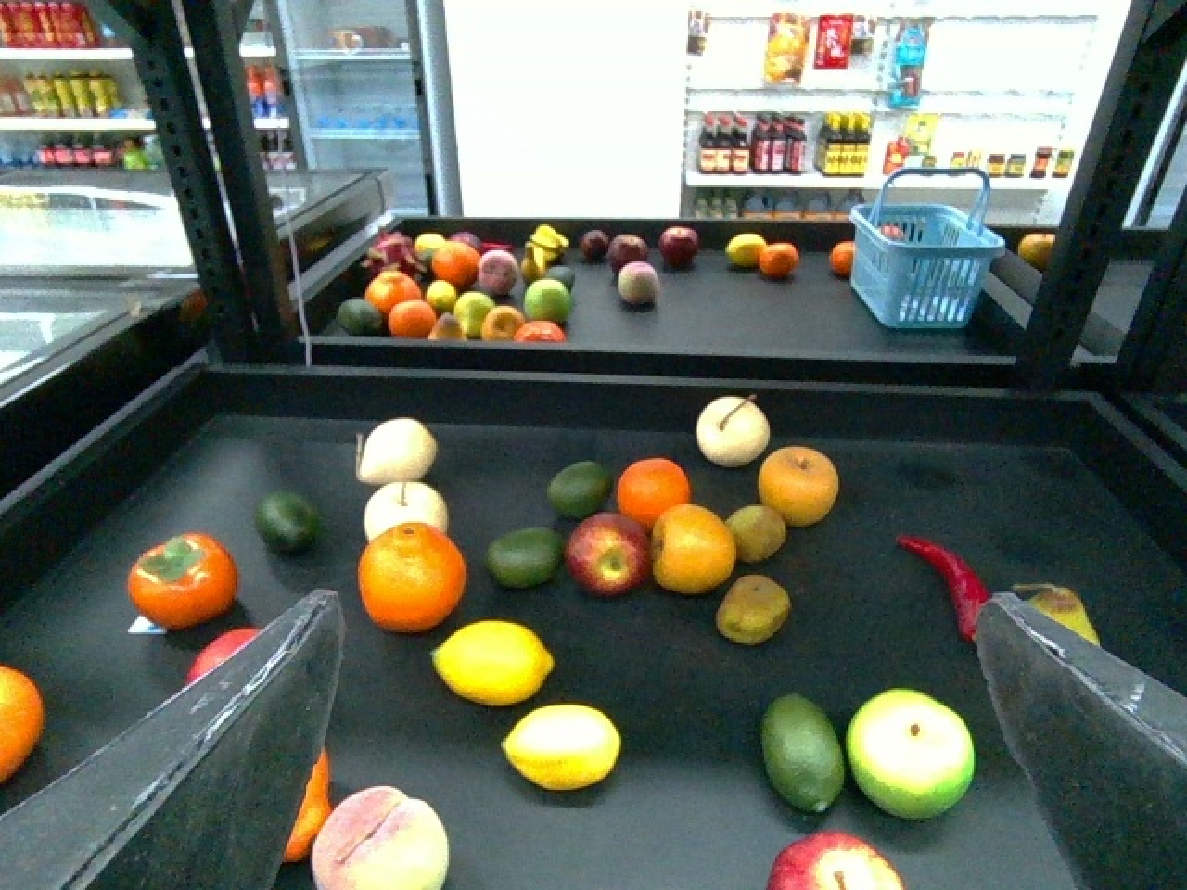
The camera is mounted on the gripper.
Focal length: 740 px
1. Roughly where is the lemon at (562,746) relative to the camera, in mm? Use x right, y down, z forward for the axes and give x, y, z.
[-22, 210, 530]
